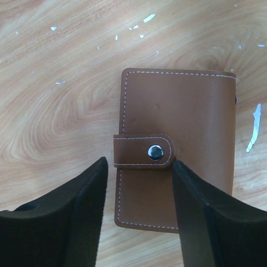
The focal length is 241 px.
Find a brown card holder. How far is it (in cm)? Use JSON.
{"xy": [179, 133], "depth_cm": 14.8}
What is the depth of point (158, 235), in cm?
17.9
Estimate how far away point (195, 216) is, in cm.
8.7
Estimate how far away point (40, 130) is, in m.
0.182
